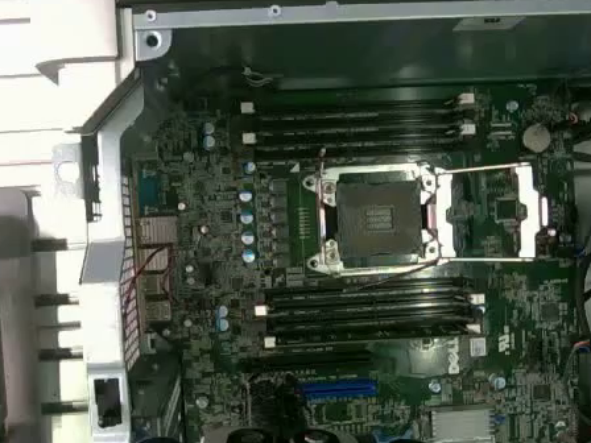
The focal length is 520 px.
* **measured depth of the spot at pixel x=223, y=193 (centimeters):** 35.6
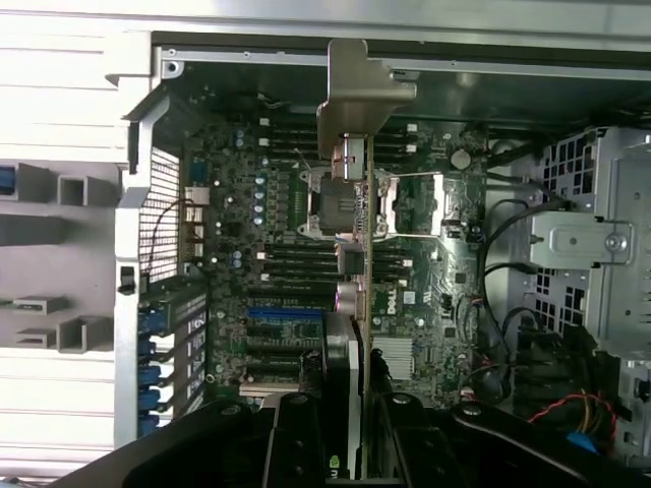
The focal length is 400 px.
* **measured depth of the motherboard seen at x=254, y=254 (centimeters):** 41.8
